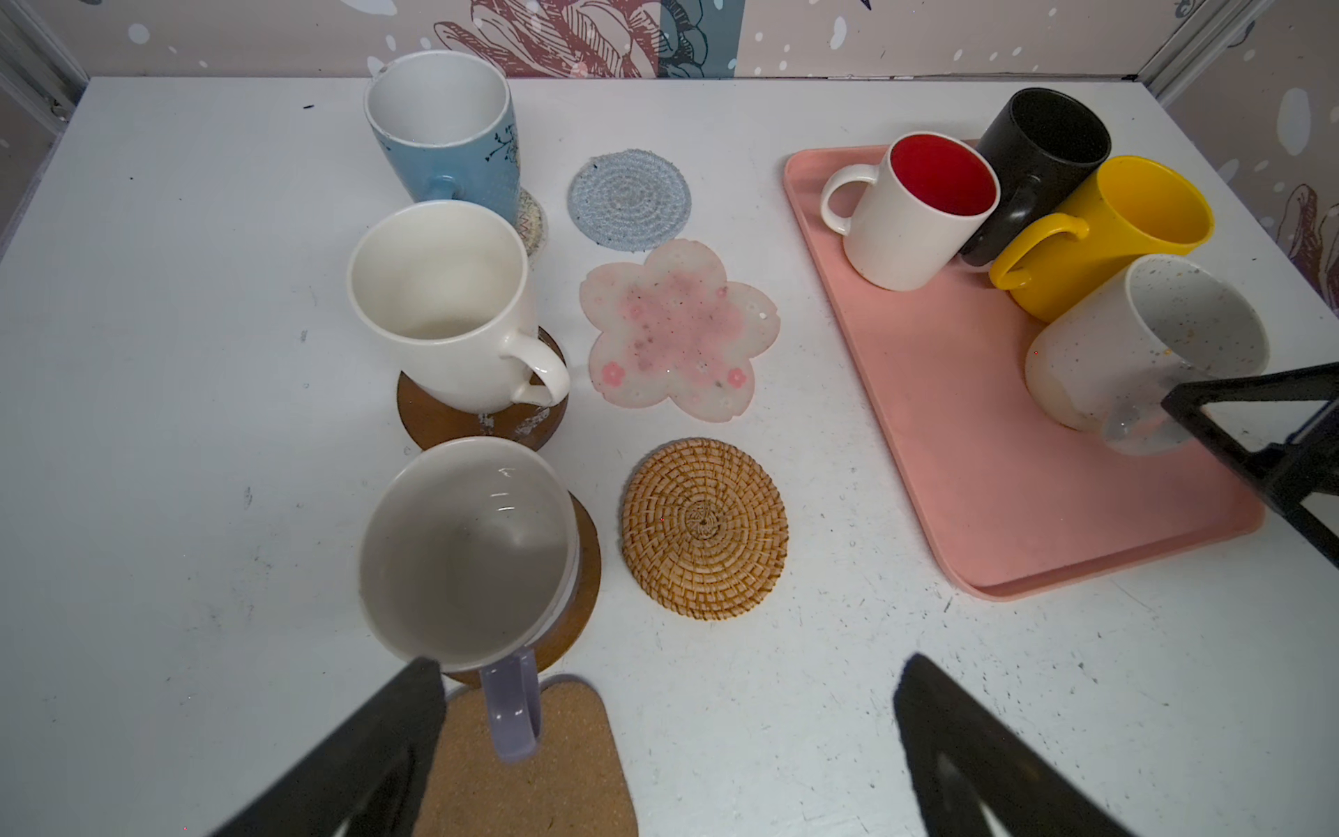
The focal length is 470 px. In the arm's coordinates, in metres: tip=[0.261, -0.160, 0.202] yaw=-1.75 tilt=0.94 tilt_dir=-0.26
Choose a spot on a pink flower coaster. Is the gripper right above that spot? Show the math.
Pink flower coaster: at (678, 330)
Spot straight below the gripper: (622, 668)
Error right in the image ≈ 0.035 m
Error up in the image ≈ 0.213 m
Image right, in the arm's axes = (cos(yaw), sin(yaw)) = (cos(-1.75), sin(-1.75)) = (-0.178, -0.984)
Image up, in the arm's axes = (-sin(yaw), cos(yaw)) = (0.984, -0.178)
Move = error right * image right + error up * image up = 0.035 * (-0.178, -0.984) + 0.213 * (0.984, -0.178) = (0.203, -0.072) m
New position = tip + move = (0.261, -0.160) + (0.203, -0.072) = (0.464, -0.232) m
Distance to move = sqrt(0.203^2 + (-0.072)^2) = 0.215 m
Lined up (within 0.02 m)? 0.215 >= 0.02, so no
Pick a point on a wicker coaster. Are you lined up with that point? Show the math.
Wicker coaster: at (705, 528)
Spot straight below the gripper: (622, 668)
Error right in the image ≈ 0.049 m
Error up in the image ≈ 0.073 m
Image right, in the arm's axes = (cos(yaw), sin(yaw)) = (cos(-1.75), sin(-1.75)) = (-0.178, -0.984)
Image up, in the arm's axes = (-sin(yaw), cos(yaw)) = (0.984, -0.178)
Move = error right * image right + error up * image up = 0.049 * (-0.178, -0.984) + 0.073 * (0.984, -0.178) = (0.063, -0.061) m
New position = tip + move = (0.261, -0.160) + (0.063, -0.061) = (0.324, -0.221) m
Distance to move = sqrt(0.063^2 + (-0.061)^2) = 0.088 m
Lined up (within 0.02 m)? 0.088 >= 0.02, so no
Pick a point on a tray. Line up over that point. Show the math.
Tray: at (1014, 522)
Spot straight below the gripper: (622, 668)
Error right in the image ≈ 0.266 m
Error up in the image ≈ 0.082 m
Image right, in the arm's axes = (cos(yaw), sin(yaw)) = (cos(-1.75), sin(-1.75)) = (-0.178, -0.984)
Image up, in the arm's axes = (-sin(yaw), cos(yaw)) = (0.984, -0.178)
Move = error right * image right + error up * image up = 0.266 * (-0.178, -0.984) + 0.082 * (0.984, -0.178) = (0.033, -0.276) m
New position = tip + move = (0.261, -0.160) + (0.033, -0.276) = (0.294, -0.436) m
Distance to move = sqrt(0.033^2 + (-0.276)^2) = 0.278 m
Lined up before moving (within 0.02 m)? 0.278 >= 0.02, so no
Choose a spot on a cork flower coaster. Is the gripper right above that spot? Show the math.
Cork flower coaster: at (522, 782)
Spot straight below the gripper: (622, 668)
Error right in the image ≈ -0.049 m
Error up in the image ≈ -0.048 m
Image right, in the arm's axes = (cos(yaw), sin(yaw)) = (cos(-1.75), sin(-1.75)) = (-0.178, -0.984)
Image up, in the arm's axes = (-sin(yaw), cos(yaw)) = (0.984, -0.178)
Move = error right * image right + error up * image up = -0.049 * (-0.178, -0.984) + (-0.048) * (0.984, -0.178) = (-0.039, 0.057) m
New position = tip + move = (0.261, -0.160) + (-0.039, 0.057) = (0.222, -0.103) m
Distance to move = sqrt((-0.039)^2 + 0.057^2) = 0.069 m
Lined up (within 0.02 m)? 0.069 >= 0.02, so no
